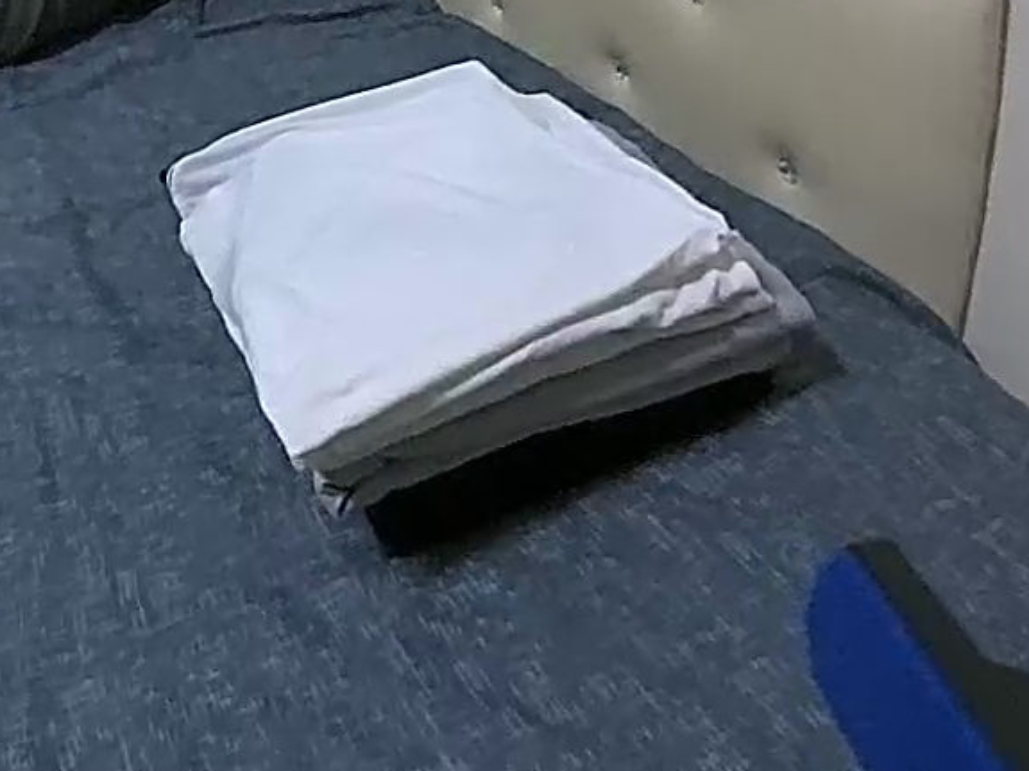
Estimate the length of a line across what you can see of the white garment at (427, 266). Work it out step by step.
Actual size ≈ 23.2 cm
Edges: (228, 328), (679, 189)
Size in the image = √((679 - 228)² + (328 - 189)²) = 472 px
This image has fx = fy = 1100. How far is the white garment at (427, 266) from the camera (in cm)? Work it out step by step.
Depth = focal length · actual size / size in the image = 1100 · 23.2 / 472 = 54.1 cm
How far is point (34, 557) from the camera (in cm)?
56.3
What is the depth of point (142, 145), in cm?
97.8
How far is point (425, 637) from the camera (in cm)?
45.8
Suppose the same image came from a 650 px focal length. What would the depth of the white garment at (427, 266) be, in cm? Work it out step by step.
Depth = focal length · actual size / size in the image = 650 · 23.2 / 472 = 31.9 cm
